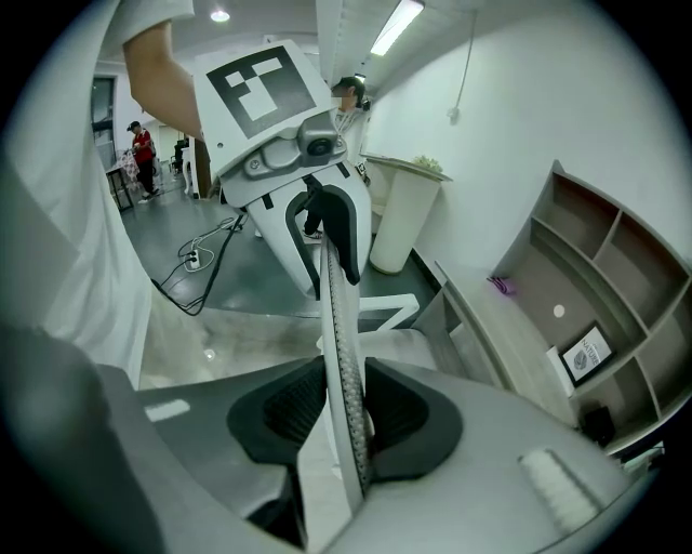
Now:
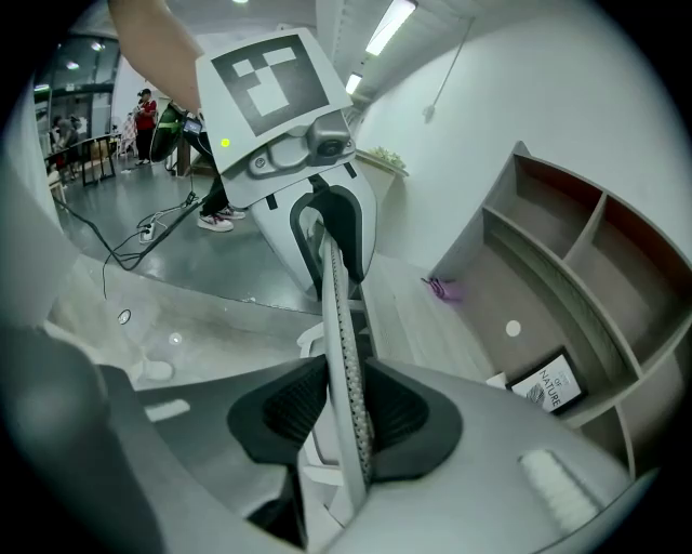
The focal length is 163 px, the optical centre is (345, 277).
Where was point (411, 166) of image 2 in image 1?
[447, 169]
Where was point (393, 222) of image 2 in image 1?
[434, 223]
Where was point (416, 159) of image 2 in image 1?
[450, 162]
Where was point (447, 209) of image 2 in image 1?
[492, 212]
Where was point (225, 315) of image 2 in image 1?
[298, 332]
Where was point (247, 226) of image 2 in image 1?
hidden
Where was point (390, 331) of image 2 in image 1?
[490, 326]
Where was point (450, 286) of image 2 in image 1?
[507, 282]
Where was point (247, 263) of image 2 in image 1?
hidden
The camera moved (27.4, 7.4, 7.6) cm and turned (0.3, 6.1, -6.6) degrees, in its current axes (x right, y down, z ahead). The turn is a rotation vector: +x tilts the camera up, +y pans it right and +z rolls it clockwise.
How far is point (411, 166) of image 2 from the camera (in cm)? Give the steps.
In image 1: (447, 169)
Lens distortion: too large to triangulate
Depth ≈ 105.9 cm
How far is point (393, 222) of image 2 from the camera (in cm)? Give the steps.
In image 1: (434, 223)
Lens distortion: too large to triangulate
Depth ≈ 120.0 cm
